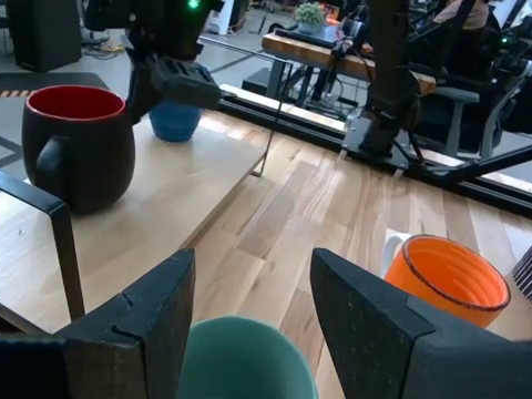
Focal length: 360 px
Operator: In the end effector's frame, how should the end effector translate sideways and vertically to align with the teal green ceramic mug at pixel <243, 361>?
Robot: The in-plane displacement from the gripper axis to the teal green ceramic mug at pixel <243, 361> amounts to 2 mm right and 126 mm down.
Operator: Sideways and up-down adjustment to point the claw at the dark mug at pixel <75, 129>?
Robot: Move the gripper 137 mm left and 11 mm up.
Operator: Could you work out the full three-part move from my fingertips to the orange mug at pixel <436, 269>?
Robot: 190 mm right, 121 mm down and 202 mm forward in the gripper frame.
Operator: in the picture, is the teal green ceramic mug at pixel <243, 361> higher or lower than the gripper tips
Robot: In the picture, the teal green ceramic mug at pixel <243, 361> appears lower than the gripper tips.
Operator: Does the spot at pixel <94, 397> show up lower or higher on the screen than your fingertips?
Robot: The spot at pixel <94, 397> is lower in the picture.
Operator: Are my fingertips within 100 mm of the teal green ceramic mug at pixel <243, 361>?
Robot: nope
